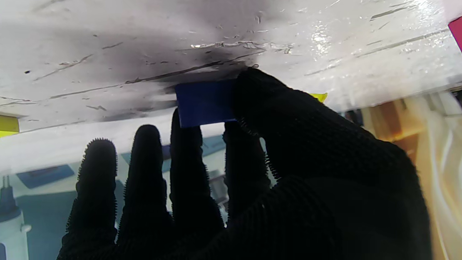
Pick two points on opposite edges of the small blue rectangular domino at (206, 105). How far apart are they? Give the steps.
Real span ≈ 2.0 cm
Edges: (204, 81), (209, 124)
Apparent span = √((209 − 204)² + (124 − 81)²) = 43 px
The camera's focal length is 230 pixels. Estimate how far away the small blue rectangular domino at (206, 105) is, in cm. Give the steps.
Distance = focal length × real span ÷ apparent span = 230 × 2.0 ÷ 43 = 10.7 cm
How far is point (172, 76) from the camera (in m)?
0.09
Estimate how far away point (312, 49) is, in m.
0.10
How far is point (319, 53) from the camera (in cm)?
10.4
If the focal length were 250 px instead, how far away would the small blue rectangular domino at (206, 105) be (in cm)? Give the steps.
Distance = focal length × real span ÷ apparent span = 250 × 2.0 ÷ 43 = 11.6 cm
